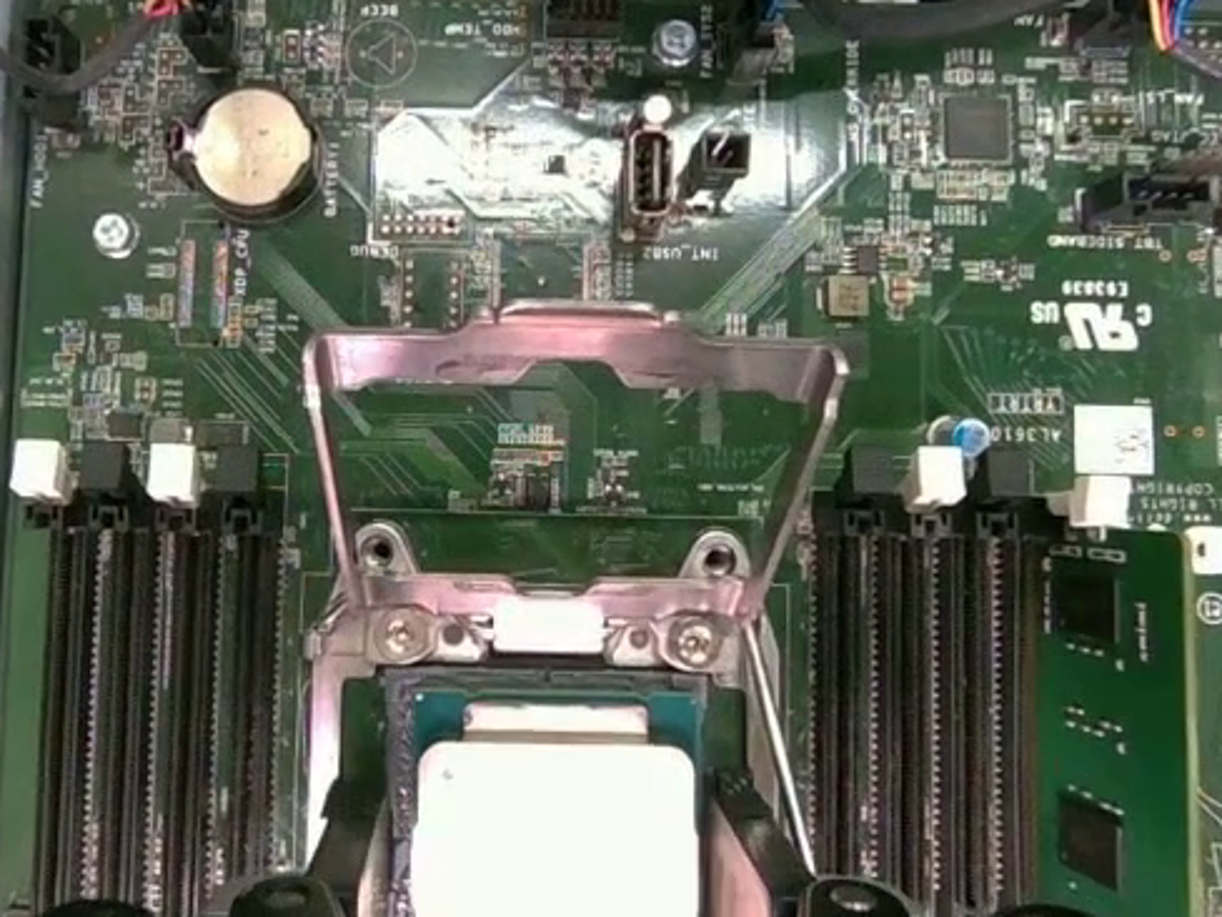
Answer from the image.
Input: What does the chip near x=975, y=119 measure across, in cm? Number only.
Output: 1.2
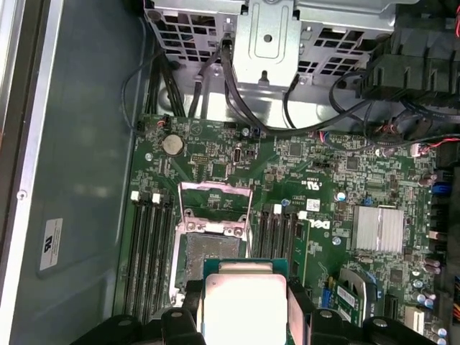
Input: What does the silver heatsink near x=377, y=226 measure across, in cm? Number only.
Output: 4.6
